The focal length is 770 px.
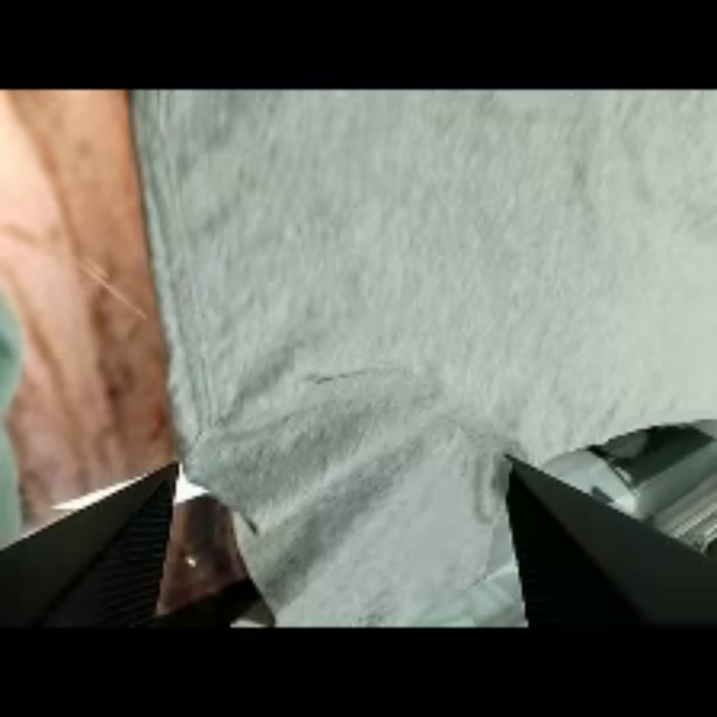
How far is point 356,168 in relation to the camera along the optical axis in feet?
0.837

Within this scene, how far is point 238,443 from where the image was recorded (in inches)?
10.71

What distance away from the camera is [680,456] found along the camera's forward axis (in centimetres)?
57.6

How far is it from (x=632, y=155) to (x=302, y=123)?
0.187 meters

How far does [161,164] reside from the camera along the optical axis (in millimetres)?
213

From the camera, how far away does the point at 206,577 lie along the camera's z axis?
30.2 cm

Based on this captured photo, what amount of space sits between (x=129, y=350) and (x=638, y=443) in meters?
0.388

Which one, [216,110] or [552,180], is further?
[552,180]

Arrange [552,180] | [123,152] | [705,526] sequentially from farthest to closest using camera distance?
1. [705,526]
2. [552,180]
3. [123,152]

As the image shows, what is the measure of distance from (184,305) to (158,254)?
0.064ft

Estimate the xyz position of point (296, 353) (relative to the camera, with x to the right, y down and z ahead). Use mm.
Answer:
(-14, -6, 274)

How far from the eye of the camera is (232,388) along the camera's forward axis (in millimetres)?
262

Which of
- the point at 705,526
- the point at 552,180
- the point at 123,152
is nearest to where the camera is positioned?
the point at 123,152

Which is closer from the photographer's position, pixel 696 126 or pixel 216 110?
pixel 216 110

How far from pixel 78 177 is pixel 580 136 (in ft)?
0.702

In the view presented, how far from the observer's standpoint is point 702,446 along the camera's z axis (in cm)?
59.7

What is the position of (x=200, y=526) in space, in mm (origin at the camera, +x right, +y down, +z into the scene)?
(-50, 58, 286)

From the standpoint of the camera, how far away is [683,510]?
648 mm

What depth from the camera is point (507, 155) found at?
11.76 inches

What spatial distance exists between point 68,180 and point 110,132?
0.66 inches

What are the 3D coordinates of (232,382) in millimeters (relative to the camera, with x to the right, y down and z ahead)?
(-35, 4, 261)
